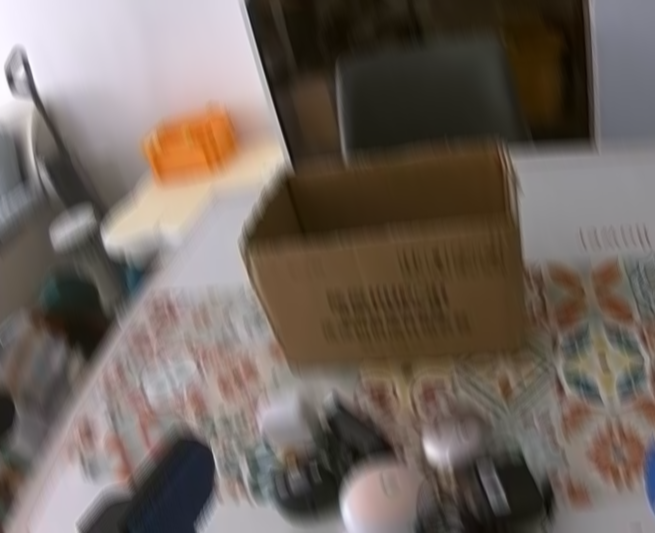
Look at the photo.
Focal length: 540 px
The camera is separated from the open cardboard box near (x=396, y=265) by 423 mm.
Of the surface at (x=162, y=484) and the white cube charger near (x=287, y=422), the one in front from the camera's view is the surface at (x=162, y=484).
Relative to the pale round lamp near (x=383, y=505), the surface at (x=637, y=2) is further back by 578 mm.
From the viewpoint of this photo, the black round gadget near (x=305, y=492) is 391 mm away.
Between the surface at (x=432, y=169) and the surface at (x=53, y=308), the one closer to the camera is the surface at (x=432, y=169).
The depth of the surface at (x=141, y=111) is 1945 mm.
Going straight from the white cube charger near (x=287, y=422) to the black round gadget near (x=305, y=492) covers 63 mm.
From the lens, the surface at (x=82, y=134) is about 2070 mm away.
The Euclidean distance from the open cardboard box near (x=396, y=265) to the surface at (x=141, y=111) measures 1815 mm.
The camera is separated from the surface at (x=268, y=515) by 413 mm.
